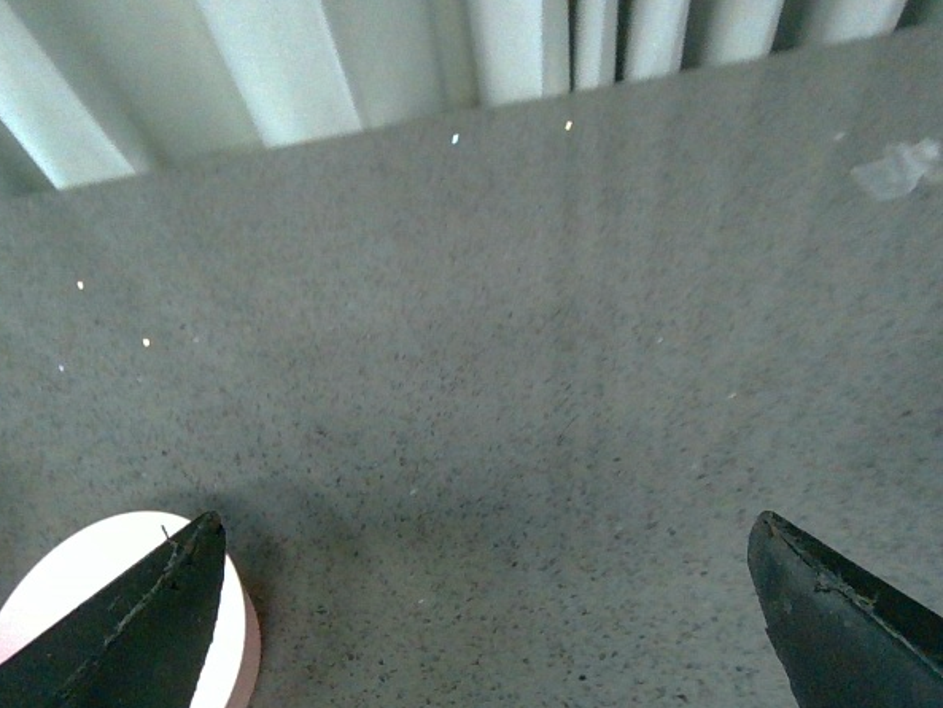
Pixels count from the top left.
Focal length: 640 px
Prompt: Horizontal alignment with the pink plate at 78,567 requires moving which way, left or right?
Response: For the pink plate at 78,567, it's left.

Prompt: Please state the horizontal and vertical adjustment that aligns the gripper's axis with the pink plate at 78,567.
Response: You'd move 173 millimetres left and 147 millimetres down.

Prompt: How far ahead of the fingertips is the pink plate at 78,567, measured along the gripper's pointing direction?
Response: 133 millimetres in the pointing direction.

